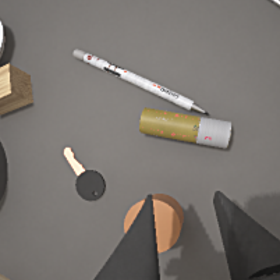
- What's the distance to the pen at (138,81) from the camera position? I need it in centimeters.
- Roughly 22.1 centimeters.
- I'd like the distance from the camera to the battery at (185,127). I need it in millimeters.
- Roughly 196 millimeters.
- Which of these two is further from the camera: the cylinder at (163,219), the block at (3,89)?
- The block.
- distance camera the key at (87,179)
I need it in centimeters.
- Roughly 22.8 centimeters.
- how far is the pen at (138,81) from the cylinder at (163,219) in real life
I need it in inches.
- Roughly 4.5 inches.
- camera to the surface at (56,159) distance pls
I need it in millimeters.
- Roughly 240 millimeters.
